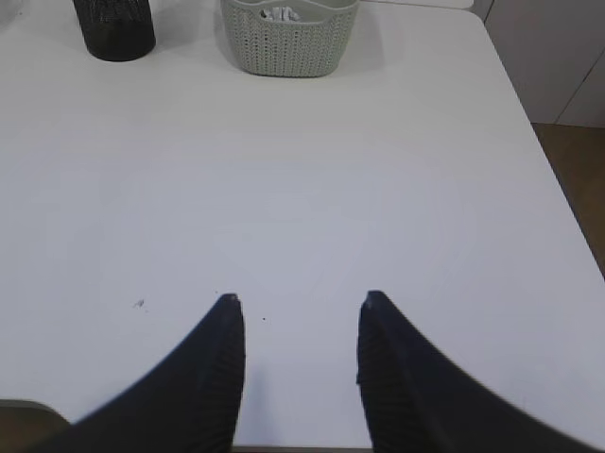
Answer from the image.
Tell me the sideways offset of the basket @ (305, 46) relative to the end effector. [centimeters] 1.5 cm right.
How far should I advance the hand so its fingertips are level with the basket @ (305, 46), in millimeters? Roughly 436 mm.
